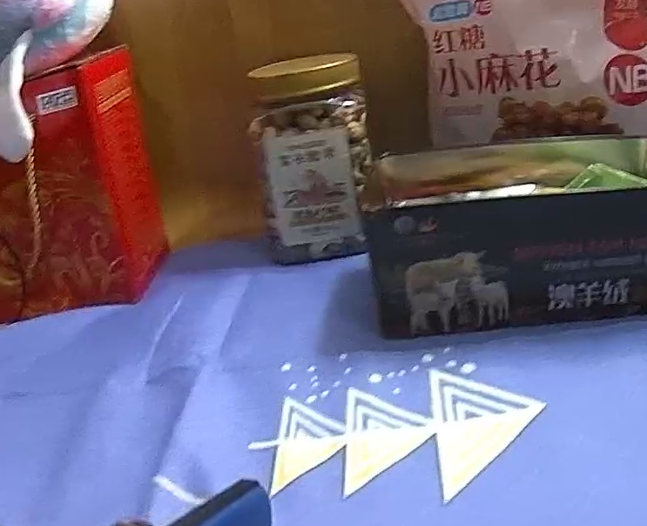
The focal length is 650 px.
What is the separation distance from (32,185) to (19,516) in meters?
0.254

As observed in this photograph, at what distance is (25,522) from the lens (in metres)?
0.298

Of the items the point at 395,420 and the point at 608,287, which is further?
the point at 608,287

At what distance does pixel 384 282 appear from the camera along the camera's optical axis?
375 mm

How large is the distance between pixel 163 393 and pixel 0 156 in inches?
9.01

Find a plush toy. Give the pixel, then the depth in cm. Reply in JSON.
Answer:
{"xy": [5, 7], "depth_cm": 40.4}

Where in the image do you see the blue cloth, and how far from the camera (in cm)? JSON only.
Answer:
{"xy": [641, 416], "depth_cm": 27.9}

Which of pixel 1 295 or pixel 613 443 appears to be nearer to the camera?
pixel 613 443

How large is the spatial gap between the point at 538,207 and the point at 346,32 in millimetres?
281

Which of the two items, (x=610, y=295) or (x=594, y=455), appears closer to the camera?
(x=594, y=455)

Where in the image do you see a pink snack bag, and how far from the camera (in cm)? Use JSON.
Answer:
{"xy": [545, 42], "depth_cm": 46.2}

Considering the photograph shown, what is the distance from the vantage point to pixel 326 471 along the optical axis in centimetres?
29.6

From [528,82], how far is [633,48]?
9.1 centimetres

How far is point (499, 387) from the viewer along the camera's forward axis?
12.73 inches

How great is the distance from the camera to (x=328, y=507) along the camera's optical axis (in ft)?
0.903

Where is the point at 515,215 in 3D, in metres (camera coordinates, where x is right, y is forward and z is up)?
(0.104, 0.345, 0.027)

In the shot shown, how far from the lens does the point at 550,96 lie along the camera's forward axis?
471 mm

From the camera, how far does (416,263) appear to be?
1.203 feet

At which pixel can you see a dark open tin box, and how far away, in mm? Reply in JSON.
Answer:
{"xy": [536, 259], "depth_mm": 354}

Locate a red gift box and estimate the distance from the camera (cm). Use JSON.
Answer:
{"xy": [31, 190], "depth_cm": 46.2}

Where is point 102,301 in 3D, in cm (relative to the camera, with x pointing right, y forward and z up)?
(-18.5, 51.7, -2.8)

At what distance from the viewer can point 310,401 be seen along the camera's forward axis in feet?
1.131
